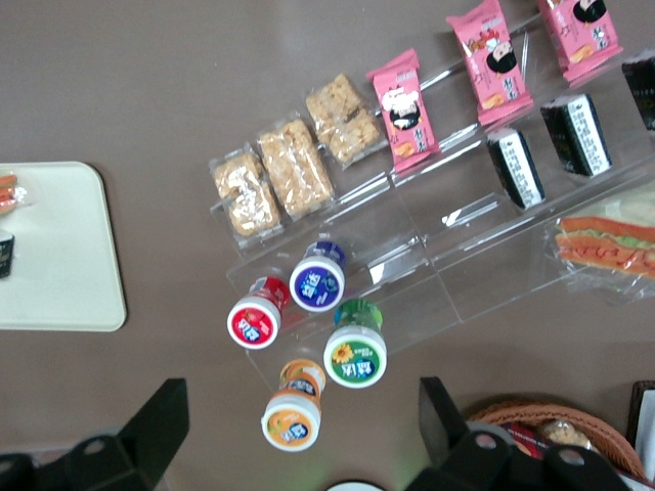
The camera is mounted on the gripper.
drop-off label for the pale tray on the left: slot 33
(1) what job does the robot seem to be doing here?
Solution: sorting or picking packaged food items
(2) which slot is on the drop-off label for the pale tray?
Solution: The label says slot 33.
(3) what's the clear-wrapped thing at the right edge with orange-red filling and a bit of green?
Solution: a wrapped sandwich
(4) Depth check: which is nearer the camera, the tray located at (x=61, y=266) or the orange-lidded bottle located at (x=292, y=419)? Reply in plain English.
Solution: The orange-lidded bottle, I think.
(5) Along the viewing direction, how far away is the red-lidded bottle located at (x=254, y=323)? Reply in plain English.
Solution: Roughly 414 mm.
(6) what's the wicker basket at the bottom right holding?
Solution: It has a few packaged items in it.
